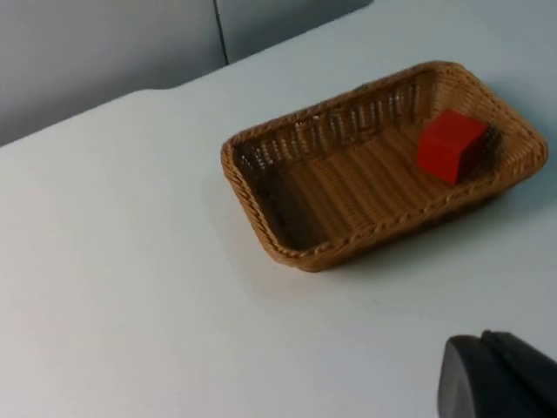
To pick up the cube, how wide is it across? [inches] 2.7 inches
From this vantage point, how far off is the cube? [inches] 21.9 inches
